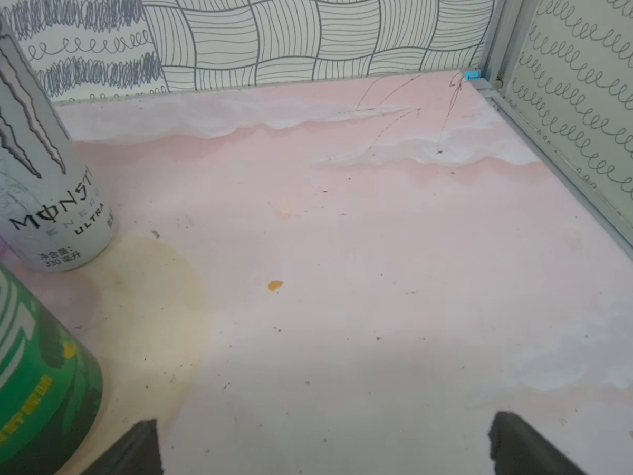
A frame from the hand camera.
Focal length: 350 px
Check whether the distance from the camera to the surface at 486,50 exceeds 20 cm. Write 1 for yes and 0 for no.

1

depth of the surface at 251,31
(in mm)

380 mm

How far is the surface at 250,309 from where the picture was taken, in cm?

20.8 cm

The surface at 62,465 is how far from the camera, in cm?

15.2 cm

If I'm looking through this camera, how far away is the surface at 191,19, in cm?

36.3 cm

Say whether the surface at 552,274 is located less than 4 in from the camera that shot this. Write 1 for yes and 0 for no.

0

